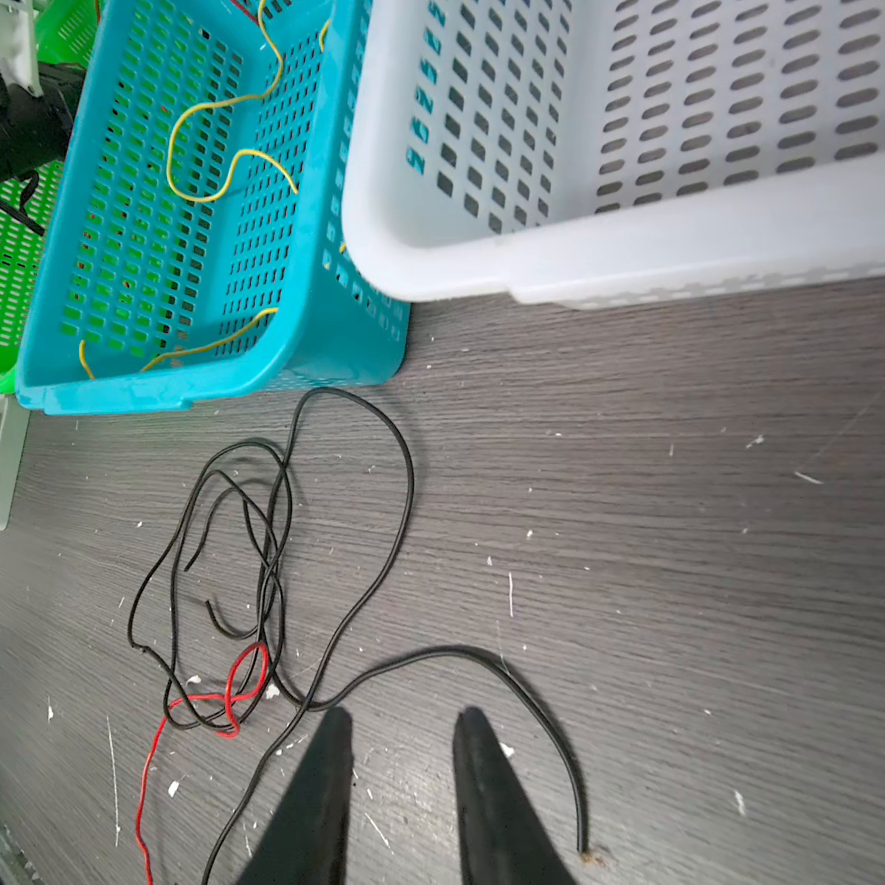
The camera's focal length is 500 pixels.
Suppose you stand behind the camera facing the same way. Which shoulder, left or right, is the blue basket seen at 159,271 farther from?
=> Right.
If I poke the blue basket seen at 159,271 on its left side, will it slide toward the centre of the photo?
=> Yes.
